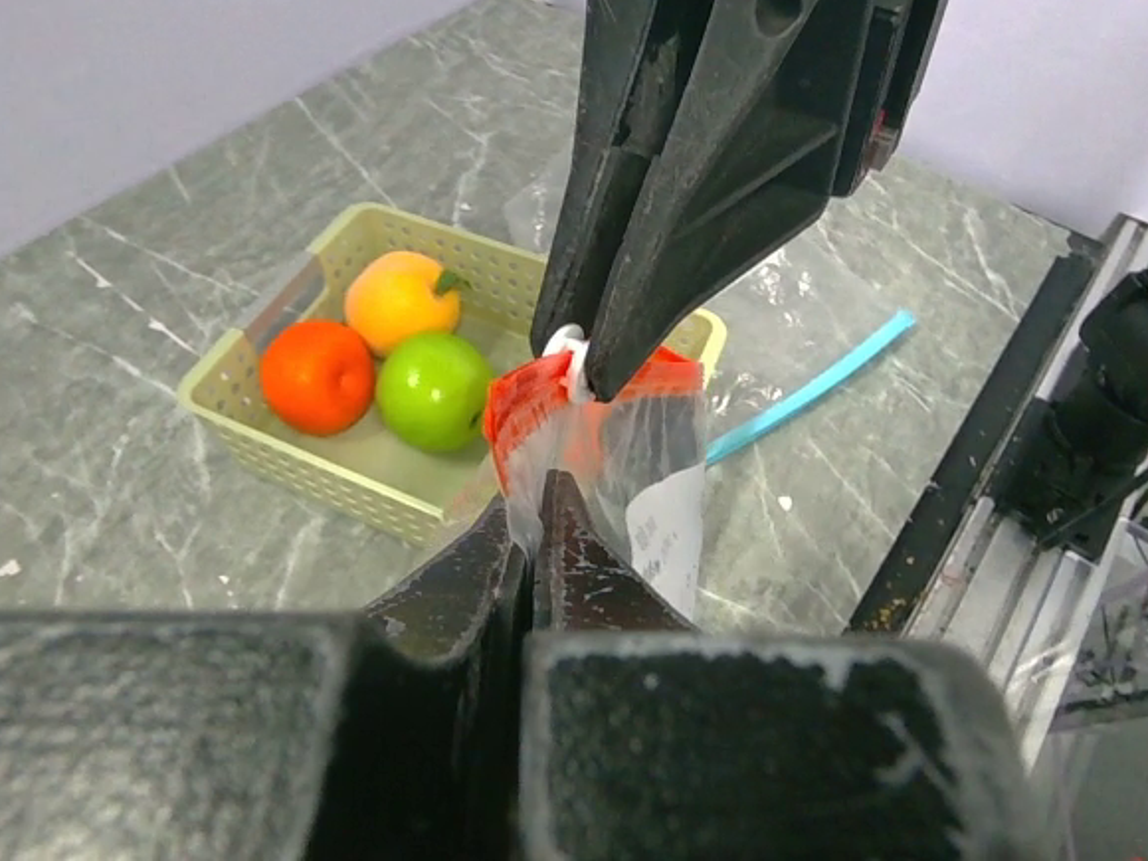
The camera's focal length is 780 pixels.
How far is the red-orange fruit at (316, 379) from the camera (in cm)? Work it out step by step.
Physical size ~ 7.8 cm
Endpoints: (316, 319), (316, 436)
Apparent size = 436 - 319 = 117 px
Depth = focal length * physical size / apparent size = 780 * 7.8 / 117 = 52.0 cm
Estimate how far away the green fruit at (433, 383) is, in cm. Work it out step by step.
Physical size ~ 7.9 cm
Endpoints: (418, 448), (445, 333)
Apparent size = sqrt((445 - 418)**2 + (448 - 333)**2) = 118 px
Depth = focal length * physical size / apparent size = 780 * 7.9 / 118 = 52.2 cm
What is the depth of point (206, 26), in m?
0.683
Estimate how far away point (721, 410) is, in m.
0.574
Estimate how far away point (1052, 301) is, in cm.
66.9
